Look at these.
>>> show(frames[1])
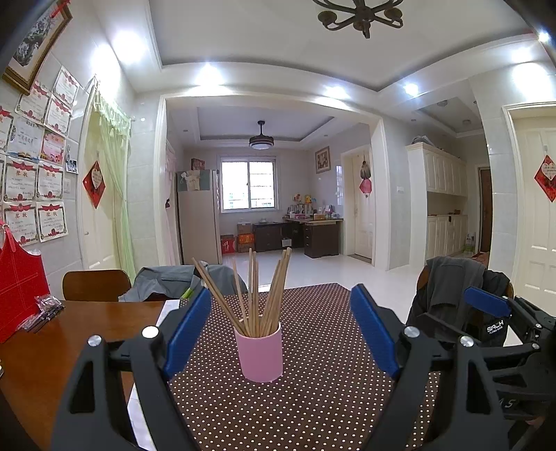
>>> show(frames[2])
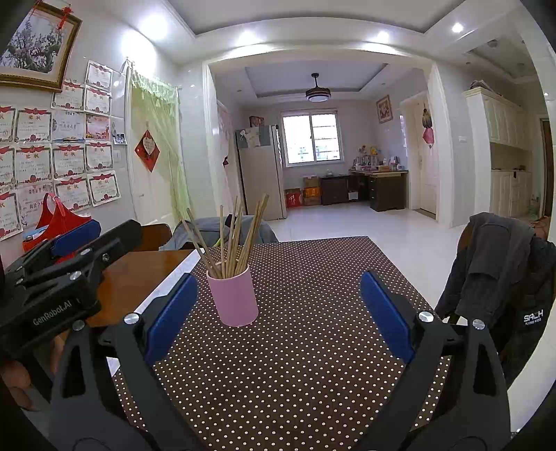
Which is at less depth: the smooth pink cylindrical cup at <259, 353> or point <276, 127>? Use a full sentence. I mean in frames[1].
Between the smooth pink cylindrical cup at <259, 353> and point <276, 127>, the one that comes first in depth is the smooth pink cylindrical cup at <259, 353>.
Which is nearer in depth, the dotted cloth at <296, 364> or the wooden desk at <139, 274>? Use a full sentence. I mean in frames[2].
Of the two, the dotted cloth at <296, 364> and the wooden desk at <139, 274>, the one nearest the camera is the dotted cloth.
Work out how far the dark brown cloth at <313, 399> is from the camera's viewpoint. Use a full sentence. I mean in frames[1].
The estimated depth of the dark brown cloth at <313, 399> from the camera is 0.9 ft.
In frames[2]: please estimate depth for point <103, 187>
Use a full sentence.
Seen from the camera, point <103, 187> lies at a depth of 3.3 ft.
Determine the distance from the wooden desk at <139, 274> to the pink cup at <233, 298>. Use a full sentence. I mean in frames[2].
In the real scene, the wooden desk at <139, 274> and the pink cup at <233, 298> are separated by 1.5 ft, point to point.
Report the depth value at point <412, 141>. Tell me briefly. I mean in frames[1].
The z-distance from the camera to point <412, 141> is 9.9 ft.
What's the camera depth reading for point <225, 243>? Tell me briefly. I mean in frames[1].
The z-distance from the camera to point <225, 243> is 14.4 ft.
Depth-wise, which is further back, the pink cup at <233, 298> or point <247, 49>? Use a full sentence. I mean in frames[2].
Of the pink cup at <233, 298> and point <247, 49>, the one sitting further away is point <247, 49>.
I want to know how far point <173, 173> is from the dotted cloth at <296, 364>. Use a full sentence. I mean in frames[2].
The segment joining point <173, 173> and the dotted cloth at <296, 364> has a length of 7.7 ft.
